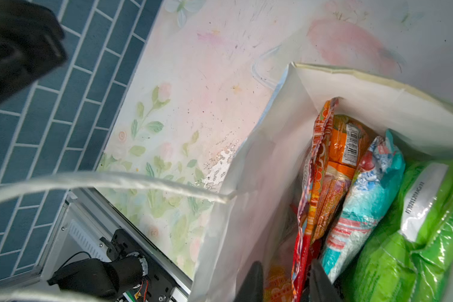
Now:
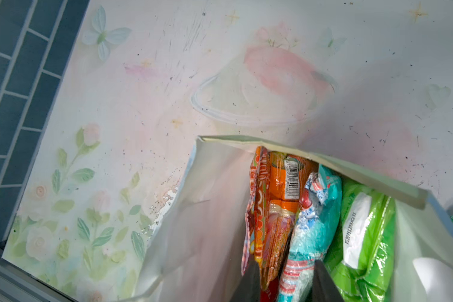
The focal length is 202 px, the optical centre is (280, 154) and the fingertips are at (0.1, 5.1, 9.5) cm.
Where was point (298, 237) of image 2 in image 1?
[354, 197]
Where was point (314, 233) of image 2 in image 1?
[372, 196]
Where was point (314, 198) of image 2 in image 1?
[375, 163]
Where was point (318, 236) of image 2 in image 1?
[375, 201]
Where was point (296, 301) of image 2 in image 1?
[342, 259]
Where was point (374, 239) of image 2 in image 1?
[441, 213]
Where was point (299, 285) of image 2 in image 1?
[348, 244]
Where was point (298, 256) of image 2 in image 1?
[352, 215]
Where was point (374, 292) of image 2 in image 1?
[430, 269]
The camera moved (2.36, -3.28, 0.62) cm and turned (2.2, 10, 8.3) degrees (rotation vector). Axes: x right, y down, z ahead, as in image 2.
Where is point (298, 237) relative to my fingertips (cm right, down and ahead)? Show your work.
Match in image 1: (354, 197)
Lens distortion: small
With the camera's turn undone = (354, 197) rotated by (-2.2, -10, -8.3) degrees = (322, 195)
Shift in y = 195 - 237 = -42 px
Pixels from centre = 195 - 154 = 41 px
Depth = (focal length * move down - pixels from centre * move ahead) / shift = (202 * (-3.28) - 41 * 0.62) / (-42) = (-662.56 - 25.42) / (-42) = -687.98 / (-42) = 16.4 cm
Right of the camera ~ 1.4 cm
Down from the camera ~ 6.3 cm
From the fingertips = (right, down, depth) - fingertips = (1.4, 6.3, 16.4) - (0.1, 5.1, 9.5) = (1.3, 1.2, 6.9) cm
If I closed now, would that point be between the fingertips? no
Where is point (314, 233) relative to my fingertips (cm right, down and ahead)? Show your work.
Match in image 1: (372, 196)
Lens distortion: small
With the camera's turn undone = (372, 196) rotated by (-2.2, -10, -8.3) degrees = (338, 191)
Shift in y = 191 - 233 = -42 px
Pixels from centre = 191 - 154 = 37 px
Depth = (focal length * move down - pixels from centre * move ahead) / shift = (202 * (-3.28) - 37 * 0.62) / (-42) = (-662.56 - 22.94) / (-42) = -685.5 / (-42) = 16.3 cm
Right of the camera ~ 2.7 cm
Down from the camera ~ 5.9 cm
From the fingertips = (right, down, depth) - fingertips = (2.7, 5.9, 16.3) - (0.1, 5.1, 9.5) = (2.6, 0.8, 6.8) cm
If I closed now, would that point be between the fingertips? no
